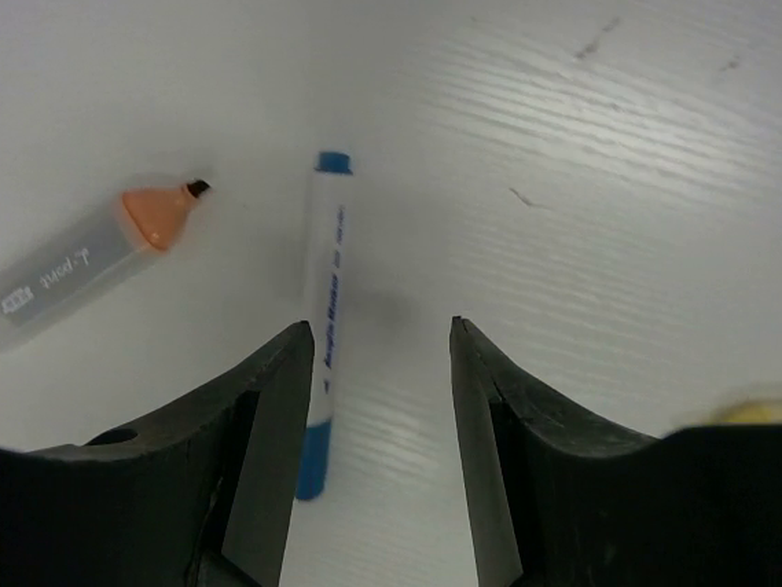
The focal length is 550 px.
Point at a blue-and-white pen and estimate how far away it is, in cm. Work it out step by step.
Pixel: (331, 180)
Edges: (305, 500), (334, 152)
Size in the image = √((334 - 305)² + (500 - 152)²) = 349 px
Actual size ≈ 12.4 cm
Distance = focal length × actual size / size in the image = 550 × 12.4 / 349 = 19.5 cm
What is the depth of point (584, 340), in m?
0.184
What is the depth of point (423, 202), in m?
0.180
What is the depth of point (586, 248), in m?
0.179
